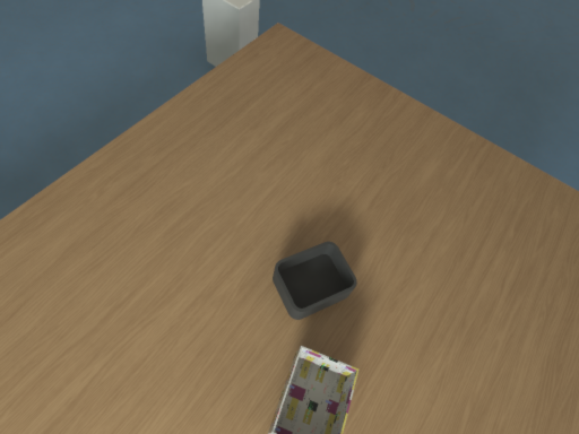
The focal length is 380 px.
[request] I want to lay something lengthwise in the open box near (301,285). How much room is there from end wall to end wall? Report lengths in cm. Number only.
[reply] 11.1
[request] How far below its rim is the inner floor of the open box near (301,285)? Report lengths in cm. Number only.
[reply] 4.2
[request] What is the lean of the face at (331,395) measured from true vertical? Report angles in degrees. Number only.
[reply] 90
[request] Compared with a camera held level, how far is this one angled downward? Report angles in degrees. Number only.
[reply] 59
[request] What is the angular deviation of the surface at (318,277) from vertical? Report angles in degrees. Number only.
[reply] 90
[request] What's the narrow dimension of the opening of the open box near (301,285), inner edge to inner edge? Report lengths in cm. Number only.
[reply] 8.5
